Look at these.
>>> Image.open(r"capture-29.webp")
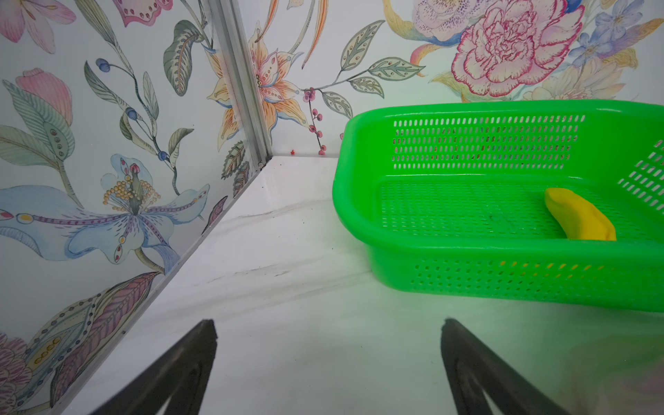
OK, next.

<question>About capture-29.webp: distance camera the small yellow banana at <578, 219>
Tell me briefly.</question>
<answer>I'd say 234 mm.</answer>
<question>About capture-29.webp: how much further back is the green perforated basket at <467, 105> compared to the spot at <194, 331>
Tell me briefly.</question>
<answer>That's about 242 mm.</answer>
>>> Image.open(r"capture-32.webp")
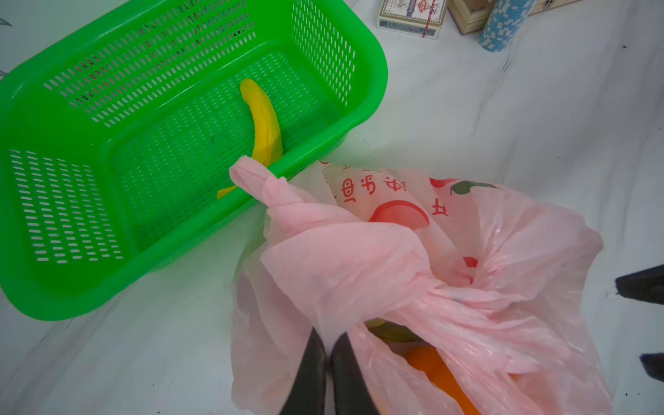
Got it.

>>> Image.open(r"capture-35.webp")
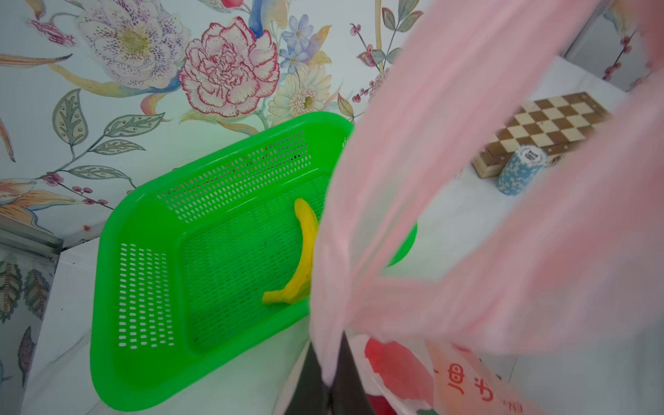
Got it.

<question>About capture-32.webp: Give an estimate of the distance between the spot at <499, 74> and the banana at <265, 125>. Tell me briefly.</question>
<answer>Straight line: 317 mm.</answer>
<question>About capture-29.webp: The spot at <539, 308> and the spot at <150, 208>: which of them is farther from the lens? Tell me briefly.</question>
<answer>Looks like the spot at <150, 208>.</answer>
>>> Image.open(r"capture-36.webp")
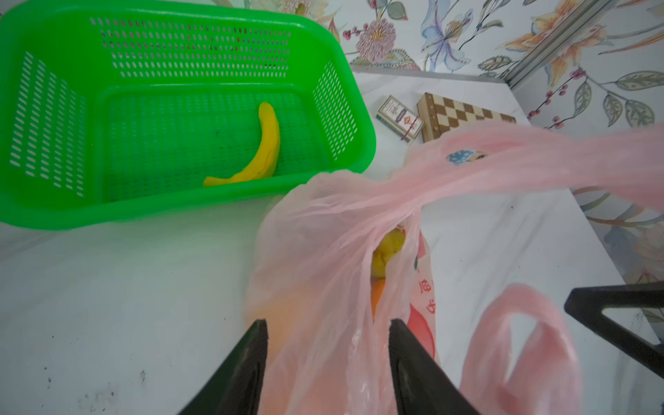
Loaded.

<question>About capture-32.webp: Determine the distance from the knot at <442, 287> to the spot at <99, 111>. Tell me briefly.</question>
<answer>Roughly 421 mm.</answer>
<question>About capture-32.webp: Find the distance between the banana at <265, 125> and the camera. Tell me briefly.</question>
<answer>I'd say 275 mm.</answer>
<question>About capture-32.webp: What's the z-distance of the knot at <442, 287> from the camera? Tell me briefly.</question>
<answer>Roughly 114 mm from the viewpoint.</answer>
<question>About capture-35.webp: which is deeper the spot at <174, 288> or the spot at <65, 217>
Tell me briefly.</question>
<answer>The farther one is the spot at <65, 217>.</answer>
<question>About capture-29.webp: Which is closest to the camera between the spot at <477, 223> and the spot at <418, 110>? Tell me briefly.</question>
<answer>The spot at <477, 223>, by the look of it.</answer>
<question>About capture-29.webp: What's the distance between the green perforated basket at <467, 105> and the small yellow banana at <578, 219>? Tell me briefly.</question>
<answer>It comes to 179 mm.</answer>
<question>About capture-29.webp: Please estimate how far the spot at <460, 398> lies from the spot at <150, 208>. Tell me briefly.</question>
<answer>Roughly 359 mm in a straight line.</answer>
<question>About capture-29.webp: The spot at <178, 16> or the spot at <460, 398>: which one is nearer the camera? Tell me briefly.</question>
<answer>The spot at <460, 398> is the nearer one.</answer>
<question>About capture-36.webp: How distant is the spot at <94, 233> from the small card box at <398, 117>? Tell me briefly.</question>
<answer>That's roughly 483 mm.</answer>
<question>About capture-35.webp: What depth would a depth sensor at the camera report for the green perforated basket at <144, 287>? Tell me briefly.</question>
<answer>The depth is 311 mm.</answer>
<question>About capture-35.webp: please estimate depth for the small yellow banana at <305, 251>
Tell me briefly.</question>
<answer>I'd estimate 329 mm.</answer>
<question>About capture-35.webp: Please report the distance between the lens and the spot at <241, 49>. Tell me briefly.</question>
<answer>It's about 349 mm away.</answer>
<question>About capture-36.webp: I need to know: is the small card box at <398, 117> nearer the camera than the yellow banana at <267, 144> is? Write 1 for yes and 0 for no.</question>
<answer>0</answer>
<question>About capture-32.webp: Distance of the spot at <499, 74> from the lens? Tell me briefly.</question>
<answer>Roughly 313 mm from the viewpoint.</answer>
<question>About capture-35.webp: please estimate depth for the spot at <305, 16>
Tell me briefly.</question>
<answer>Maybe 351 mm.</answer>
